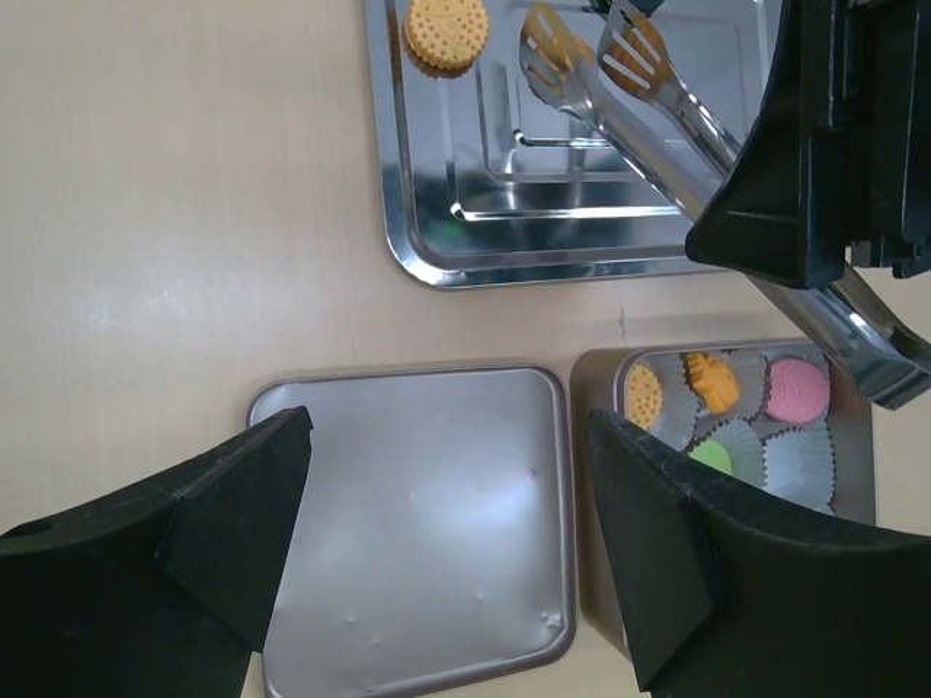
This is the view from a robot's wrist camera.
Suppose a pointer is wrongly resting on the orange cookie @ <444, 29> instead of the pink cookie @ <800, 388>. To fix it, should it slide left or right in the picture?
right

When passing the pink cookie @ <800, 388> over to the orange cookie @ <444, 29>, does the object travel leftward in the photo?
yes

